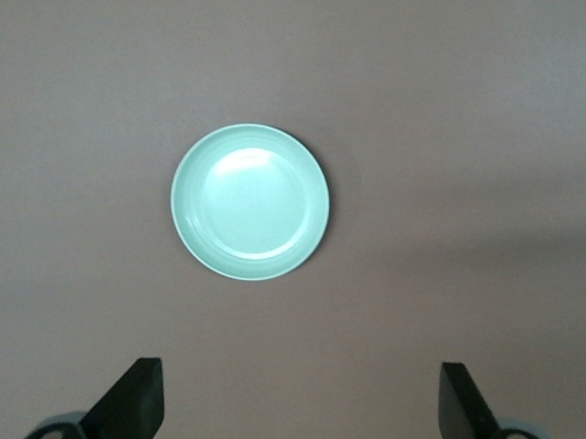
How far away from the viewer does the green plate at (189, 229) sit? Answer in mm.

621 millimetres

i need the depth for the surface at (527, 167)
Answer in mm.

582 millimetres

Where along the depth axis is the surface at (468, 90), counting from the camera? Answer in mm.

574 millimetres

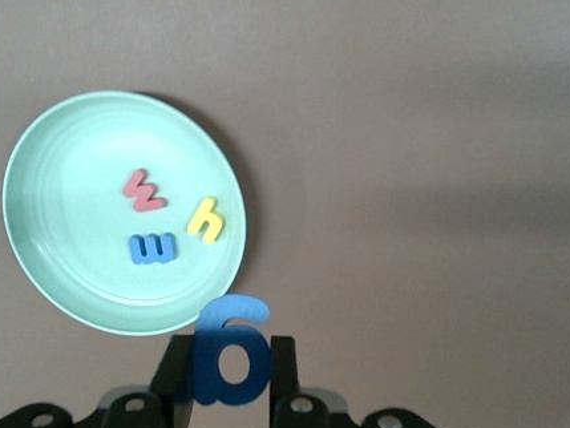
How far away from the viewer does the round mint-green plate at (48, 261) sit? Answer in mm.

429 millimetres

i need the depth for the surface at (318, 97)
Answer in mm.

379 millimetres

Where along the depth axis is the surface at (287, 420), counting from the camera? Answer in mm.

115 millimetres

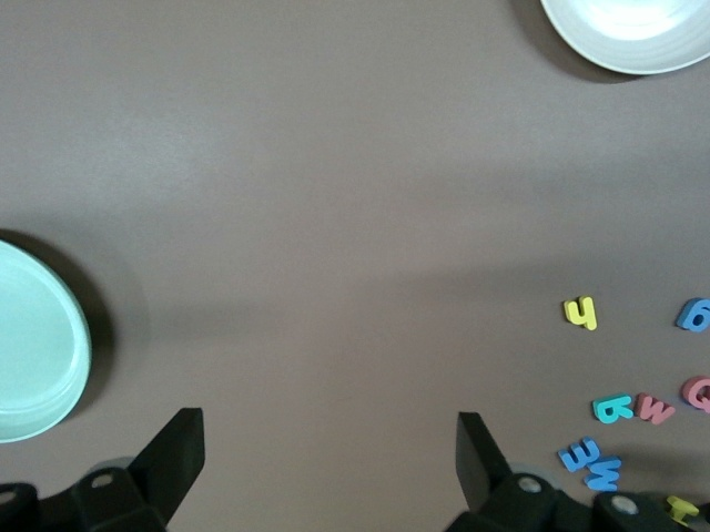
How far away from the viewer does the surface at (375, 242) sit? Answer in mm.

388 millimetres

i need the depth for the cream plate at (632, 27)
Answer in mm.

346 millimetres

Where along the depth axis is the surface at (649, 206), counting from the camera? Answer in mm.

386 millimetres

